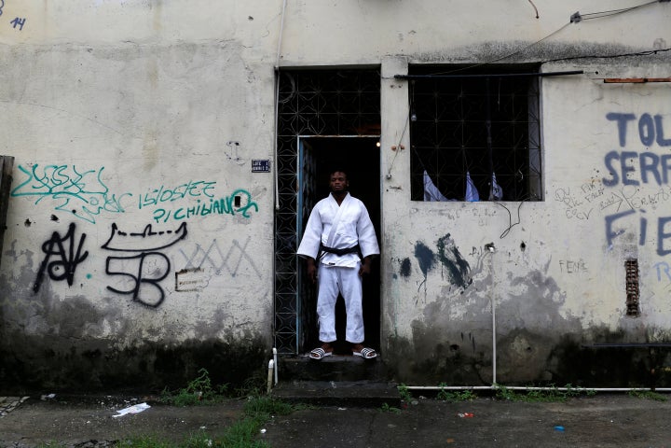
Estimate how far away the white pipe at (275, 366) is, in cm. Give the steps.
Opposite edges: (274, 347), (277, 384)
Real size ≈ 35.0 cm
Size in the image = √((277 - 274)² + (384 - 347)²) = 37 px
Focal length ≈ 570 px
Distance = focal length × real size / size in the image = 570 × 35.0 / 37 = 539.2 cm
